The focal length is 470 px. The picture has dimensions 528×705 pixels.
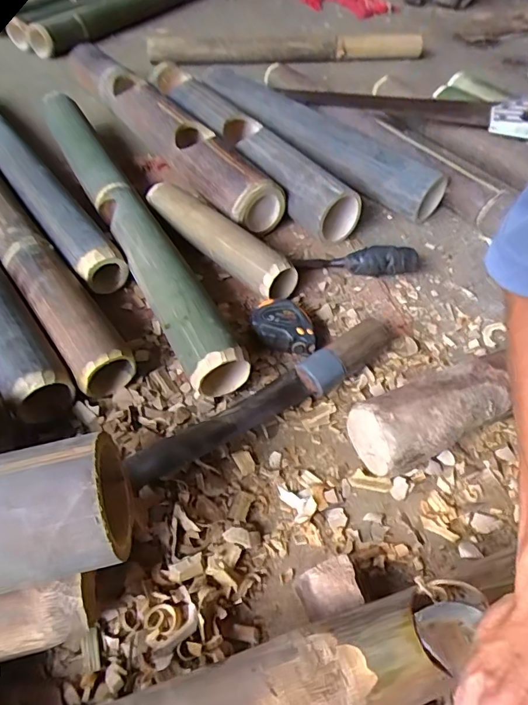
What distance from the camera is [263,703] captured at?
255 mm

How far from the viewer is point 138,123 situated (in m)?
0.79

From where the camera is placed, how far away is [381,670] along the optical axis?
0.27 m

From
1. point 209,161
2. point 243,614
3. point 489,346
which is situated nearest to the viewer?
point 243,614

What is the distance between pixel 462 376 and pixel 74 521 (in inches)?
13.81

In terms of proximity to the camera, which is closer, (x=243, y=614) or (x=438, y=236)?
(x=243, y=614)

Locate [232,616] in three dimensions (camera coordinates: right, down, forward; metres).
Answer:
(-0.025, 0.205, 0.362)

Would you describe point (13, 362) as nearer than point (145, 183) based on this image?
Yes

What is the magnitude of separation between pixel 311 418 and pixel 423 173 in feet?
1.31

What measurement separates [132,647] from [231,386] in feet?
0.76

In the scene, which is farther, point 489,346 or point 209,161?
point 209,161

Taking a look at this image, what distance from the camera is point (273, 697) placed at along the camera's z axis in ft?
0.84

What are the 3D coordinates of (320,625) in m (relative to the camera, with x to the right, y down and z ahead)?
(0.036, 0.174, 0.297)

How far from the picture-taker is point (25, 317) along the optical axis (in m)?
0.47

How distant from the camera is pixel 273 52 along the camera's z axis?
104.1 cm

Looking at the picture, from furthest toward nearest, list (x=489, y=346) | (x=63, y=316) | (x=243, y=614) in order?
(x=489, y=346)
(x=63, y=316)
(x=243, y=614)

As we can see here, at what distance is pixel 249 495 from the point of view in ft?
1.39

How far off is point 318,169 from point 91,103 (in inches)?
25.14

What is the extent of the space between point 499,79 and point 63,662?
1321 mm

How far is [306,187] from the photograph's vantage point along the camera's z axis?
60.8 cm

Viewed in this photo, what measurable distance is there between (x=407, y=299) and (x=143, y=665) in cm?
47.0

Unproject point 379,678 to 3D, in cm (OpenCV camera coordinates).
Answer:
(6.7, 19.0, 27.1)

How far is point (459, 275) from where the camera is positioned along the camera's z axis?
2.045 ft
